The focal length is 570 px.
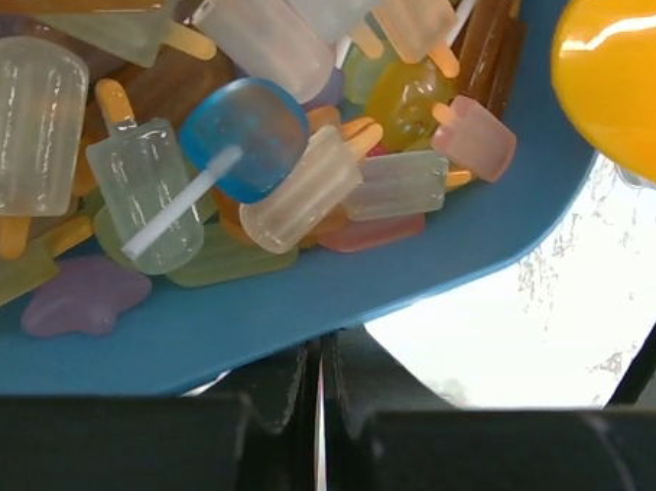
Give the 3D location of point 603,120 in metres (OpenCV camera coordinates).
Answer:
(0.057, -0.026, 0.116)

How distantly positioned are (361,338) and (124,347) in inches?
1.66

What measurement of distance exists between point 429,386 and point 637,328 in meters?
0.173

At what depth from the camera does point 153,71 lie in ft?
0.318

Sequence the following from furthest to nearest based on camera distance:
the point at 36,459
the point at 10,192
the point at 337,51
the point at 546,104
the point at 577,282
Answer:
the point at 577,282 > the point at 546,104 > the point at 337,51 > the point at 10,192 > the point at 36,459

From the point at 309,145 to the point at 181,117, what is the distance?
0.025 metres

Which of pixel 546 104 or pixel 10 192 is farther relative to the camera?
pixel 546 104

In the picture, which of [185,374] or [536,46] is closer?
[185,374]

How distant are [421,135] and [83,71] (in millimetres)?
71

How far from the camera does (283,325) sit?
0.331 feet

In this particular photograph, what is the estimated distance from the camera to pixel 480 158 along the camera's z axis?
0.435ft

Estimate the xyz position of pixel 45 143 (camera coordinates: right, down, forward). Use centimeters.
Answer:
(-4.5, -1.6, 9.0)

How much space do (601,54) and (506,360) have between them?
6.00 inches

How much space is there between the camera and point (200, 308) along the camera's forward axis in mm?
107

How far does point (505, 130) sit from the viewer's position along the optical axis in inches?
5.32

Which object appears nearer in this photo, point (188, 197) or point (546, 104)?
point (188, 197)

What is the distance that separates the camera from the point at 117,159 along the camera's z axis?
9.5cm

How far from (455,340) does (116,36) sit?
0.519 feet

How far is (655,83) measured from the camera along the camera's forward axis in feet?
0.351

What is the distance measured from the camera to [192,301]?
0.109 meters

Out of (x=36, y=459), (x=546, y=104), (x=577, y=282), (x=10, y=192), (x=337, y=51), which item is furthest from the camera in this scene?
(x=577, y=282)

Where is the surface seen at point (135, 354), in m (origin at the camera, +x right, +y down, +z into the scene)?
(-0.033, 0.019, 0.098)

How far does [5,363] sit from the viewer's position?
0.100m
